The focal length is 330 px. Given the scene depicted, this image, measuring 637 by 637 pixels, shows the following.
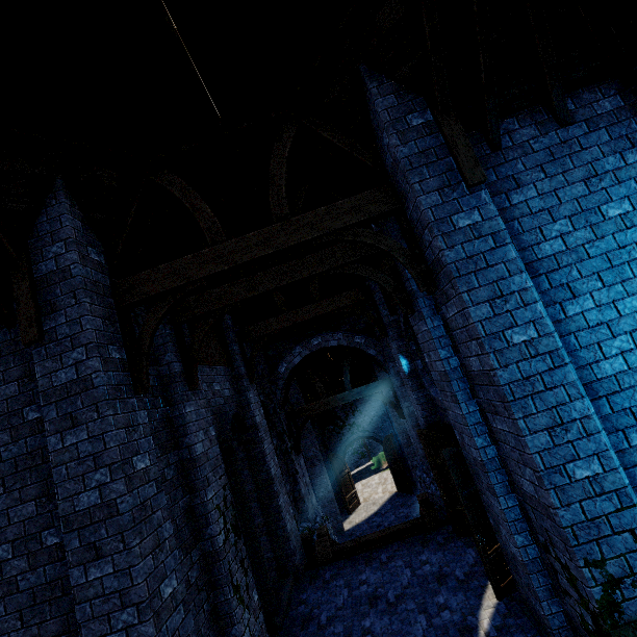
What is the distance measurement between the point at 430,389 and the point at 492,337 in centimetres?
494

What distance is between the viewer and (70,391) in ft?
13.4

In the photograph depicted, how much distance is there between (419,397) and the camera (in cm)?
919

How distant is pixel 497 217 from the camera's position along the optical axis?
13.1 ft

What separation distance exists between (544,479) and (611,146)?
424cm

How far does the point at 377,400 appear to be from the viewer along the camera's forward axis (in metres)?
21.4

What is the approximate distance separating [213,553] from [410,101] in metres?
7.33

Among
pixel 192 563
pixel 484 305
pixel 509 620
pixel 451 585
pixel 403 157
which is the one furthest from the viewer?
pixel 451 585

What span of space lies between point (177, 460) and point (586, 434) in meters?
5.71

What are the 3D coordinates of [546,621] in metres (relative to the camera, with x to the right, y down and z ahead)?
(3.34, 4.43, 4.90)

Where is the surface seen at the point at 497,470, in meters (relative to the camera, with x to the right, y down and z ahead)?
(2.81, 2.40, 5.26)

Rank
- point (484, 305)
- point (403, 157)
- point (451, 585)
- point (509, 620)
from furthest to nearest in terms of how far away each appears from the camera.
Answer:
point (451, 585) > point (509, 620) > point (403, 157) > point (484, 305)

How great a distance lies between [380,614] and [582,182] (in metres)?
8.23

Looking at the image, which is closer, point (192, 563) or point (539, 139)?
point (539, 139)

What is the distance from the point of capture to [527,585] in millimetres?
5171

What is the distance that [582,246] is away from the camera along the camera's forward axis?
13.5 feet

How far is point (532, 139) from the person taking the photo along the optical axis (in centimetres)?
441

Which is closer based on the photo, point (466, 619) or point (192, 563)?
point (192, 563)

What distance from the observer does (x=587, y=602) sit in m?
3.41

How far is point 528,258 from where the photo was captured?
164 inches

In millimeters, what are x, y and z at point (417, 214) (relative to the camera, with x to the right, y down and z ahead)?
(1288, -1340, 4304)

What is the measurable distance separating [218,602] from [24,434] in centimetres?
385

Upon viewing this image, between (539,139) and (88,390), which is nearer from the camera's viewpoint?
(88,390)
